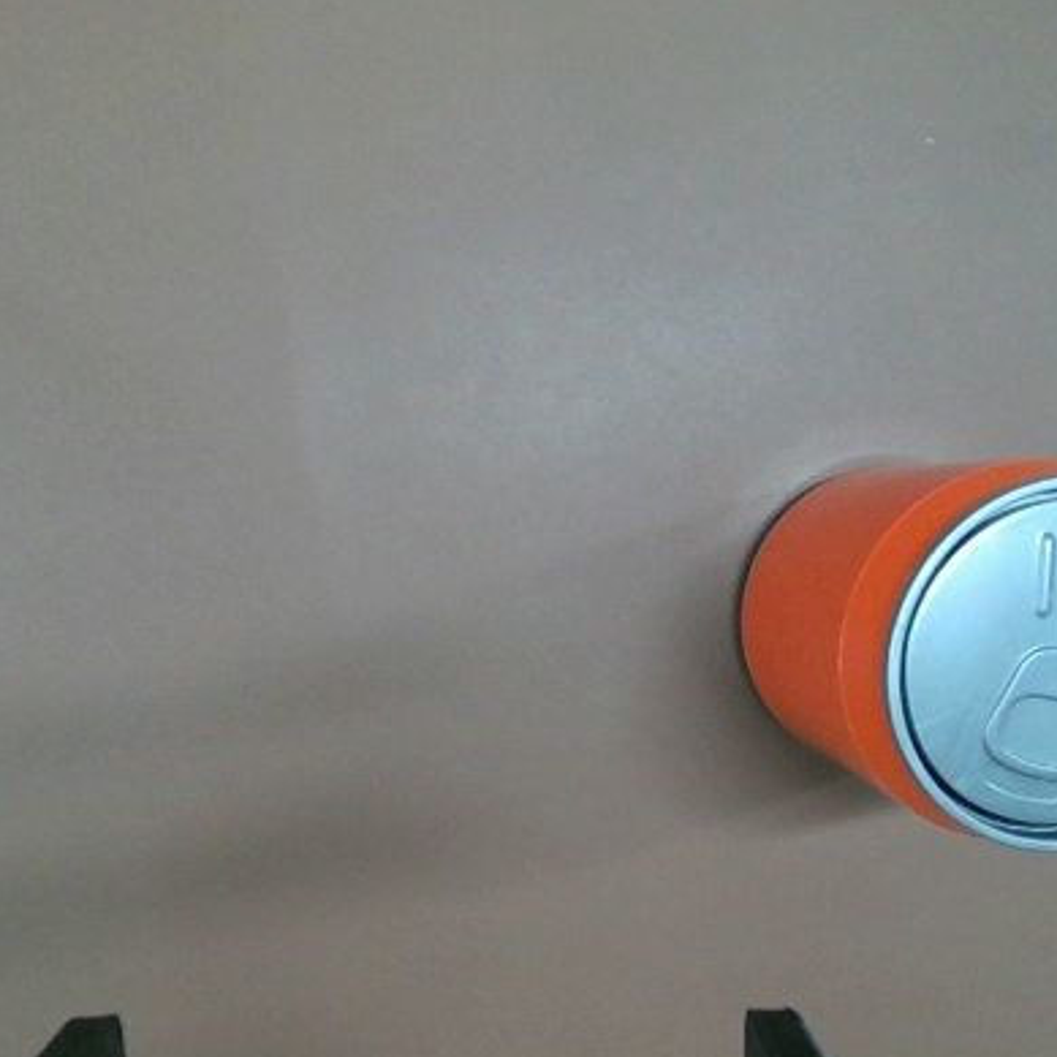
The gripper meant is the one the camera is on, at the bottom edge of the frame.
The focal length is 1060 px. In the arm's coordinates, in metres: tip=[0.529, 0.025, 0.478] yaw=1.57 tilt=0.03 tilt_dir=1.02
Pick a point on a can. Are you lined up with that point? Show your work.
Can: at (987, 658)
Where the gripper would land: (462, 640)
Error right in the image ~ 0.226 m
Error up in the image ~ 0.015 m
Image right, in the arm's axes = (cos(yaw), sin(yaw)) = (cos(1.57), sin(1.57)) = (0.001, 1.000)
Image up, in the arm's axes = (-sin(yaw), cos(yaw)) = (-1.000, 0.001)
Move = error right * image right + error up * image up = 0.226 * (0.001, 1.000) + 0.015 * (-1.000, 0.001) = (-0.015, 0.226) m
Target = tip + move = (0.529, 0.025) + (-0.015, 0.226) = (0.514, 0.251) m
Distance to move = sqrt((-0.015)**2 + 0.226**2) = 0.226 m
Lined up (within 0.02 m)? 0.226 >= 0.02, so no
